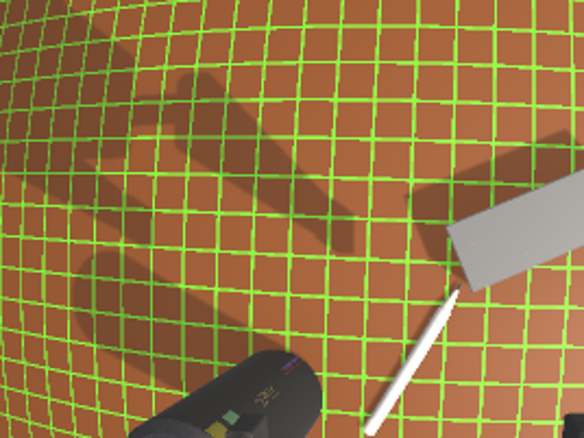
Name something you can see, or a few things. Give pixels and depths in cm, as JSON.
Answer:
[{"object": "can", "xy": [214, 410], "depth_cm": 20.5}, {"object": "block", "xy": [543, 223], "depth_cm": 24.2}, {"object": "pen", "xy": [410, 365], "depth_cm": 28.7}]

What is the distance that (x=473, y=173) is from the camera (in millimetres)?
287

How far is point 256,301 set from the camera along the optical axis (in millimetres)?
318

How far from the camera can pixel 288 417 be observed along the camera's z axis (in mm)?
243

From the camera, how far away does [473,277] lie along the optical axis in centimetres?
25.0

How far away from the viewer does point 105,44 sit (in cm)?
35.1

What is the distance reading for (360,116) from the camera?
0.998ft
